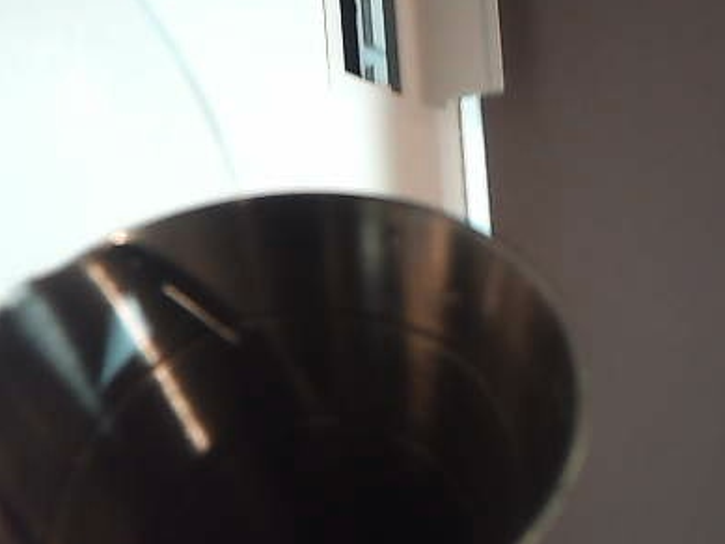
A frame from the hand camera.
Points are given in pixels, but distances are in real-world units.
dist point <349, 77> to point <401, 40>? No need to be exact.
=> Just about 7cm.
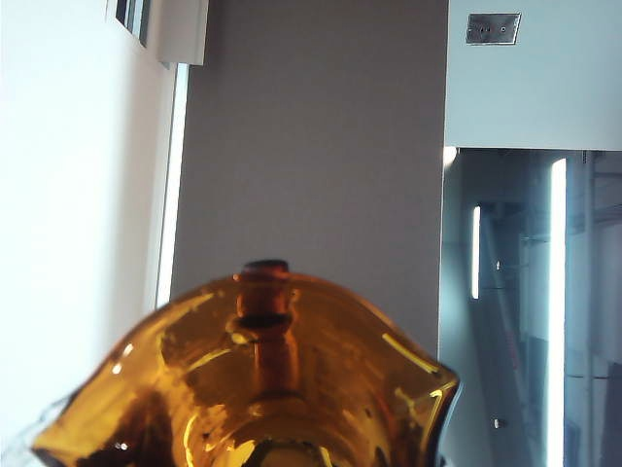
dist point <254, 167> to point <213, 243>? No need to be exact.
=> Just about 10cm.
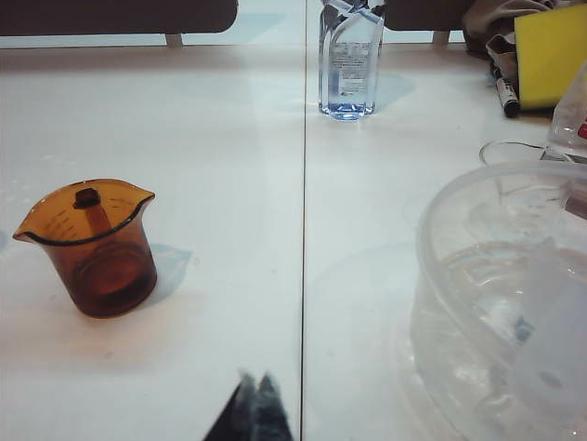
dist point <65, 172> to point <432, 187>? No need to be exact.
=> Just about 32cm.
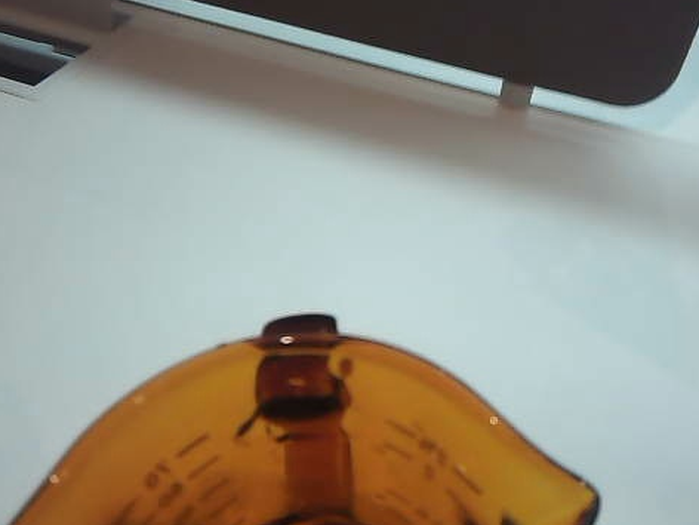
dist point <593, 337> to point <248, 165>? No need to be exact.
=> Just about 24cm.
